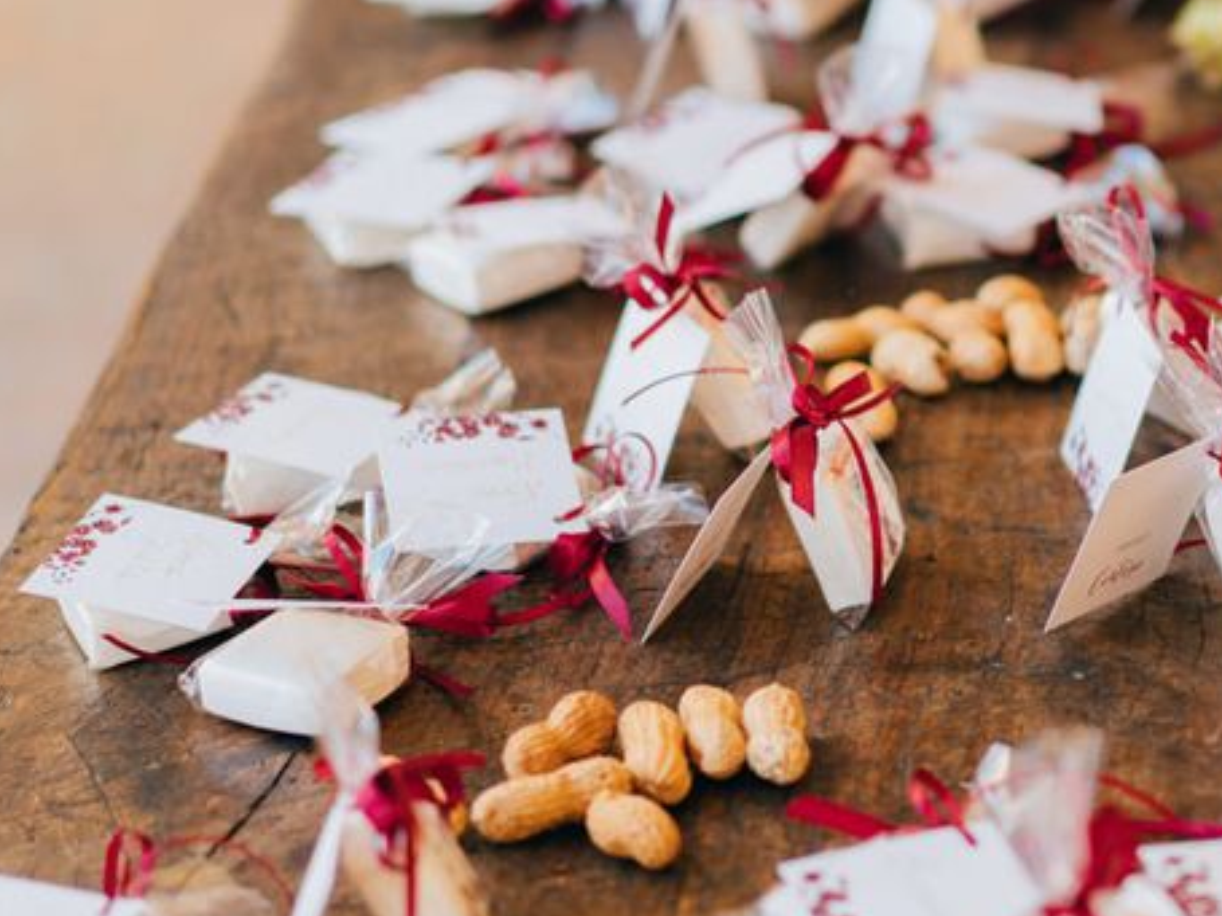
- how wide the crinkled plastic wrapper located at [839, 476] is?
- 0.04 m
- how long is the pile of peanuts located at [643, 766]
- It measures roughly 0.11 m.
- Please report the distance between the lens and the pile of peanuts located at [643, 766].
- It's roughly 1.26 m from the lens.
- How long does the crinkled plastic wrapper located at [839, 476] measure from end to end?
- 0.11 m, roughly.
